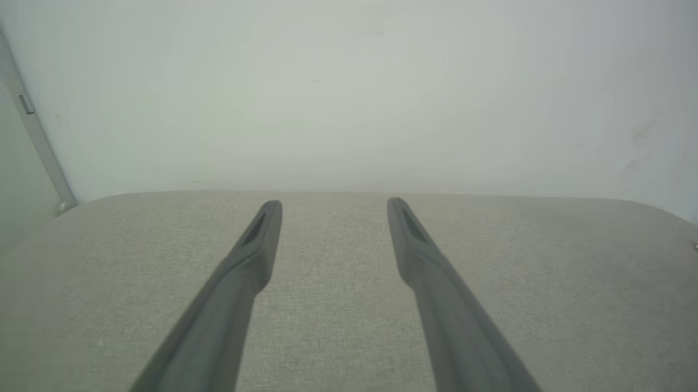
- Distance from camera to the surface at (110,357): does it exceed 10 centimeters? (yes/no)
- Yes.
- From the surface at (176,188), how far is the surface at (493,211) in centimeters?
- Roughly 65 centimeters.
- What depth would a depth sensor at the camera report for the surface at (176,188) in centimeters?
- Roughly 60 centimeters.
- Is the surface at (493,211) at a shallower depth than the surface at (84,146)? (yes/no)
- Yes.
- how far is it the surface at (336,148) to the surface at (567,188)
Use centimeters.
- Roughly 63 centimeters.
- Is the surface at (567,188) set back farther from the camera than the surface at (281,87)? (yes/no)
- Yes.
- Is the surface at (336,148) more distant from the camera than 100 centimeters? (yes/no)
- No.
